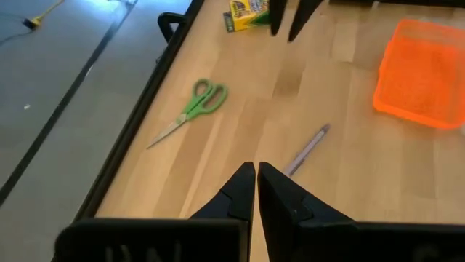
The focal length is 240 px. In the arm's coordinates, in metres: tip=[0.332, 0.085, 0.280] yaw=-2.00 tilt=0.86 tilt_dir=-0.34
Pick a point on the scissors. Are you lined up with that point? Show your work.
Scissors: pixel (213, 94)
Spot straight below the gripper: (262, 236)
Error right in the picture: about -0.083 m
Error up in the picture: about 0.269 m
Picture right, in the arm's axes = (cos(yaw), sin(yaw)) = (cos(-2.00), sin(-2.00)) = (-0.416, -0.909)
Picture up, in the arm's axes = (-sin(yaw), cos(yaw)) = (0.909, -0.416)
Move = error right * picture right + error up * picture up = -0.083 * (-0.416, -0.909) + 0.269 * (0.909, -0.416) = (0.279, -0.036) m
New position = tip + move = (0.332, 0.085) + (0.279, -0.036) = (0.611, 0.049) m
Length of the move = sqrt(0.279^2 + (-0.036)^2) = 0.281 m
Lined up (within 0.02 m)? 0.281 >= 0.02, so no
